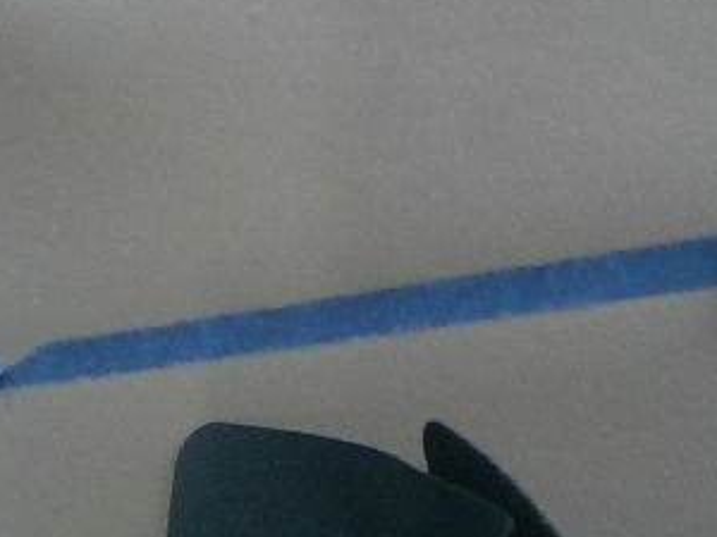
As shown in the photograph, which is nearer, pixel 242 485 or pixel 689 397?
pixel 689 397

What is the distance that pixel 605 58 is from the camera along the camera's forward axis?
0.227 m

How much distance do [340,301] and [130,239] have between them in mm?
57

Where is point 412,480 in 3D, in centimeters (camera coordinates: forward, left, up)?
(22.7, -1.1, -4.3)

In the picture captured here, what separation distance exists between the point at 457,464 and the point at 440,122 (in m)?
0.073

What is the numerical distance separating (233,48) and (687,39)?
0.351ft

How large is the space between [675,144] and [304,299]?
87 mm

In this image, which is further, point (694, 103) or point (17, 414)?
point (17, 414)

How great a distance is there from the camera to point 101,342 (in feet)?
0.873

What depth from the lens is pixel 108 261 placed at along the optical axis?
268 millimetres

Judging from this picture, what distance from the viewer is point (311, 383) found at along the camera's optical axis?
0.243m

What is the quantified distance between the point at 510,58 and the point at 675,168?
0.044m

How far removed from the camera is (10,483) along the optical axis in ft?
0.886

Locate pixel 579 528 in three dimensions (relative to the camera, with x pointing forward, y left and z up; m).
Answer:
(0.216, -0.043, -0.050)

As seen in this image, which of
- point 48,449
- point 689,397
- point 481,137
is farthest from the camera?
point 48,449

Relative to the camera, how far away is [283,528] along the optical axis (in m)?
0.237

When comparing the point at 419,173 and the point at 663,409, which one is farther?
the point at 419,173

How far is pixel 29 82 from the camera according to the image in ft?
0.942

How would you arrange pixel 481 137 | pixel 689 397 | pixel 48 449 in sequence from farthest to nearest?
pixel 48 449
pixel 481 137
pixel 689 397

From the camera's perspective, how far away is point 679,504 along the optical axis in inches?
8.23

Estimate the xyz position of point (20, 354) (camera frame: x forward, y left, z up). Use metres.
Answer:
(0.275, 0.081, -0.020)

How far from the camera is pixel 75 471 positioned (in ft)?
0.864

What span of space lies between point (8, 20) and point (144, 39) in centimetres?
4.4
